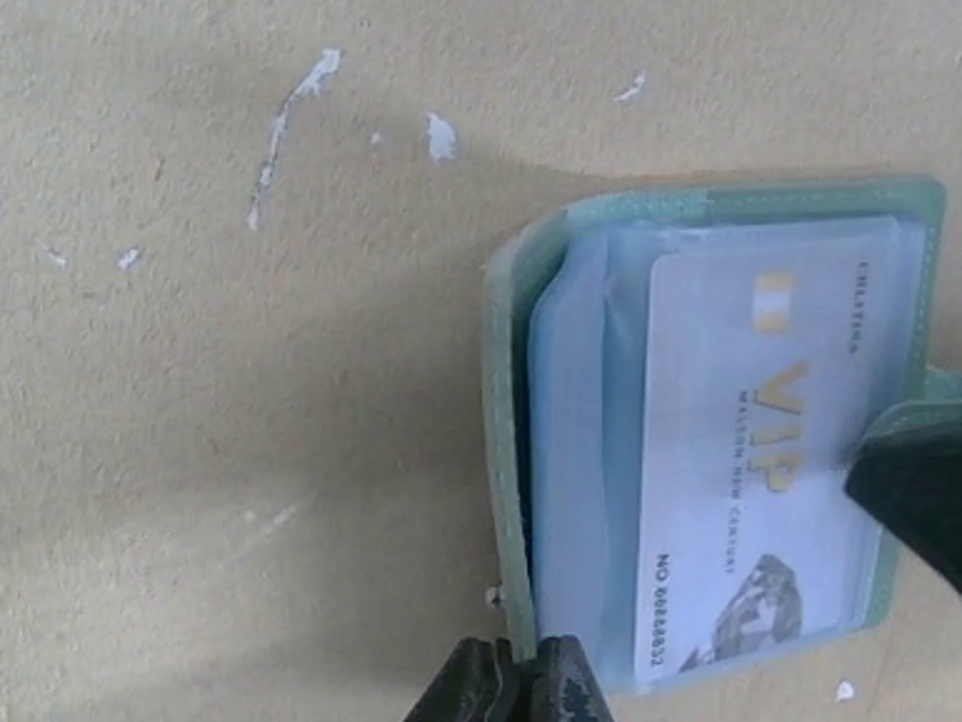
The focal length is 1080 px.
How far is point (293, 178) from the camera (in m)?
0.170
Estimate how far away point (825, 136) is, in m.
0.210
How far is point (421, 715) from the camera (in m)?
0.109
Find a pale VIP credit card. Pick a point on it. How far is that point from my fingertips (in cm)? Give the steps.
Where the fingertips would meet: at (527, 662), depth ≈ 14.8 cm
Pale VIP credit card: at (775, 318), depth ≈ 20.1 cm
Forward = object depth - fingertip depth = 20.1 - 14.8 = 5.3 cm
Right of the fingertips ≈ 4.4 cm
Down from the fingertips ≈ -5.5 cm
Straight-line distance = sqrt(forward^2 + right^2 + down^2) = sqrt(5.3^2 + 4.4^2 + (-5.5)^2) = 8.8 cm
